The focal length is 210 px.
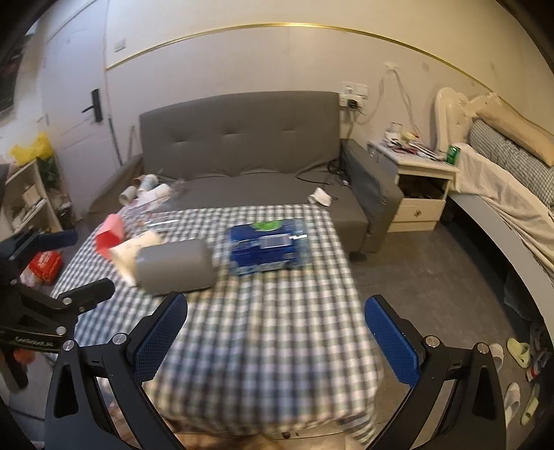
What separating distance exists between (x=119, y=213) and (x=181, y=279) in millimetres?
934

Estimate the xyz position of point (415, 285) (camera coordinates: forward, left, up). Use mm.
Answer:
(852, -666, -251)

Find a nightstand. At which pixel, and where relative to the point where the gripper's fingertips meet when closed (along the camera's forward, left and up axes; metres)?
(419, 187), offset (1.003, -0.916, 0.331)

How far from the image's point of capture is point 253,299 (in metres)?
0.265

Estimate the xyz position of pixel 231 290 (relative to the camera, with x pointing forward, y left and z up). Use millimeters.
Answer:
(284, 62, -80)

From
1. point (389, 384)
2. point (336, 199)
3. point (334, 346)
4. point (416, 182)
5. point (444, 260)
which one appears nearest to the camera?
point (334, 346)

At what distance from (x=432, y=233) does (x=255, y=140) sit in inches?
49.30

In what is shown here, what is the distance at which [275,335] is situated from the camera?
0.230m

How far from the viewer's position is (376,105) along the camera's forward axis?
1019 mm

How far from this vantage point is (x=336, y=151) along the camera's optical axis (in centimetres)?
106.3

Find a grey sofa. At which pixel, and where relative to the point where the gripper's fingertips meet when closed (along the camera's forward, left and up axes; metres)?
(249, 156), offset (0.952, 0.145, 0.445)

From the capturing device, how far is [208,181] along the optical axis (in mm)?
1065

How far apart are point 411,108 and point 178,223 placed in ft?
4.749

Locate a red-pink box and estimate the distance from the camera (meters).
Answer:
(111, 235), 0.316 meters

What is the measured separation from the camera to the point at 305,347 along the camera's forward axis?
0.709 feet

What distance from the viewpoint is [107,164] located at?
116.9cm

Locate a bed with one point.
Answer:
(502,180)

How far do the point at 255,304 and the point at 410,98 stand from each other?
4.809ft

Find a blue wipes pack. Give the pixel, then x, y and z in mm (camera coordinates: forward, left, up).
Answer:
[268,244], at (273, 10, -15)

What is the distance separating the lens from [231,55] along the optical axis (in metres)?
0.843

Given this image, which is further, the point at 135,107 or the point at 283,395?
the point at 135,107

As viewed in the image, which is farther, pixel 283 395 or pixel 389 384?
pixel 389 384
